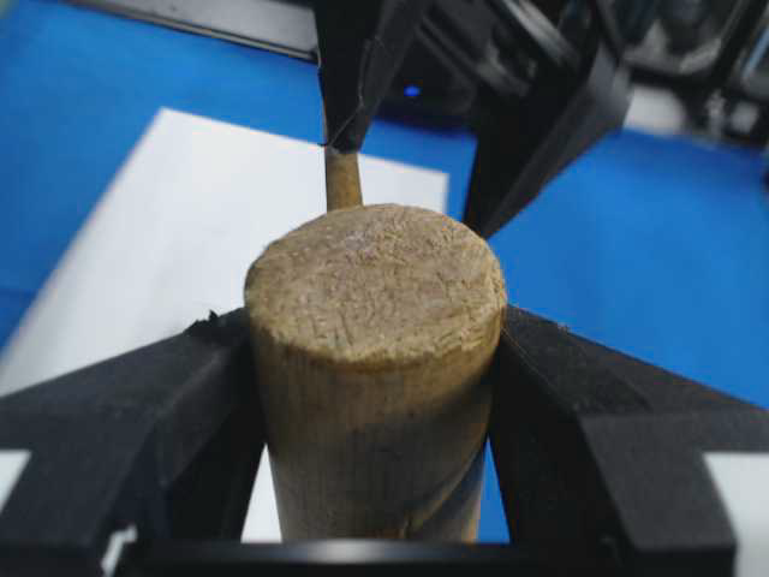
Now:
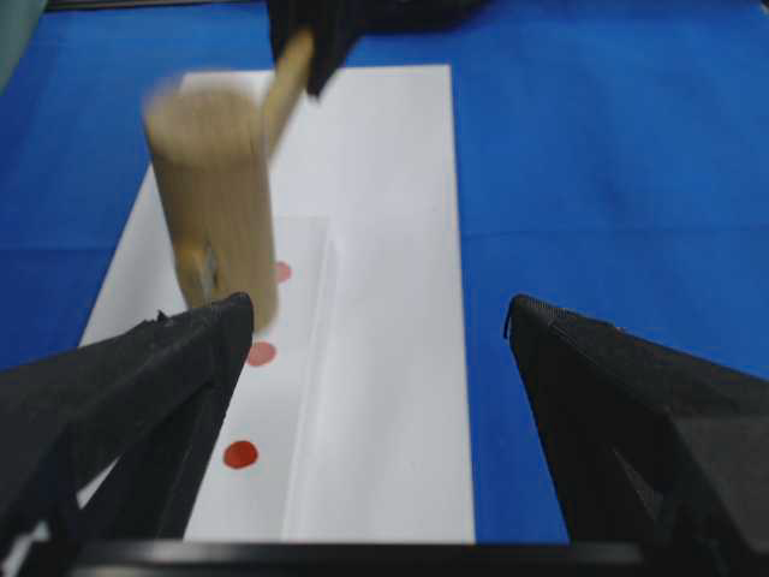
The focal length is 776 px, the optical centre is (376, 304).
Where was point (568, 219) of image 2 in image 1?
hidden
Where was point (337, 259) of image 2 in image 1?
hidden
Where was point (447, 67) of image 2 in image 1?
[445, 177]
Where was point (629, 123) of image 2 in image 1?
[616, 283]
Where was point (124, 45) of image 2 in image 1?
[103, 55]
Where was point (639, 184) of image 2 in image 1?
hidden
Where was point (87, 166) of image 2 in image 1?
[28, 183]
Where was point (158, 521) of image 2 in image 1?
on the gripper
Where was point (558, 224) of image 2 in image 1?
hidden
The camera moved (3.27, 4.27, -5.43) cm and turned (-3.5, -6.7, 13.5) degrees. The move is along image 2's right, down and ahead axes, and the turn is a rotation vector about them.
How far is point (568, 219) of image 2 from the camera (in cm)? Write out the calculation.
Same point in image 1: hidden, so can't triangulate
Estimated depth ≈ 52.4 cm
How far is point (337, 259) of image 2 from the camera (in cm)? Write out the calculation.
Same point in image 1: hidden, so can't triangulate
Estimated depth ≈ 50.0 cm
